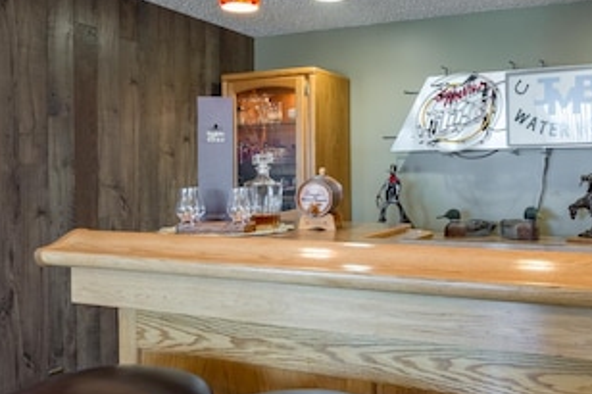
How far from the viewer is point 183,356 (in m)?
1.88

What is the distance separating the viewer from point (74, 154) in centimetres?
308

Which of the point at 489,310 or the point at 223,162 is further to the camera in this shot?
the point at 223,162

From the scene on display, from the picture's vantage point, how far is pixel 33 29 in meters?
2.90

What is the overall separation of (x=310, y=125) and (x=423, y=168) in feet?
2.54

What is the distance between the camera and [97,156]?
10.5ft

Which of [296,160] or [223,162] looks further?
[296,160]

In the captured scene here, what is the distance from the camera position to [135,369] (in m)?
1.57

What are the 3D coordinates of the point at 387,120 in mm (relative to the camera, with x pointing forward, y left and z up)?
(3759, -621, 514)

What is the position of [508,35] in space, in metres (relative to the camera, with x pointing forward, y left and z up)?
(3.30, -1.29, 0.98)

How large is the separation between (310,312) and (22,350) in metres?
1.86

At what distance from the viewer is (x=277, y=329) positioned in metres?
1.68

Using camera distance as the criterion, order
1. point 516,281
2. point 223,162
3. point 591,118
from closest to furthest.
1. point 516,281
2. point 223,162
3. point 591,118

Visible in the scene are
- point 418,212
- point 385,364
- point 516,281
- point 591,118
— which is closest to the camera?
point 516,281

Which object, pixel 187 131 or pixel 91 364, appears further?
pixel 187 131

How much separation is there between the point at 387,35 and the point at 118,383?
2.91 meters

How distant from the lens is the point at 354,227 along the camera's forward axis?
277 centimetres

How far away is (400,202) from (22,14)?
7.44ft

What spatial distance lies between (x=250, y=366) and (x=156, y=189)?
6.64 ft

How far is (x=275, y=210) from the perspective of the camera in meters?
2.33

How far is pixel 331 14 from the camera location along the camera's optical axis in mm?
3570

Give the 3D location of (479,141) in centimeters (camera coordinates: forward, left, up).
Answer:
(330, -111, 34)

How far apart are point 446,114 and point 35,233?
2.29 metres
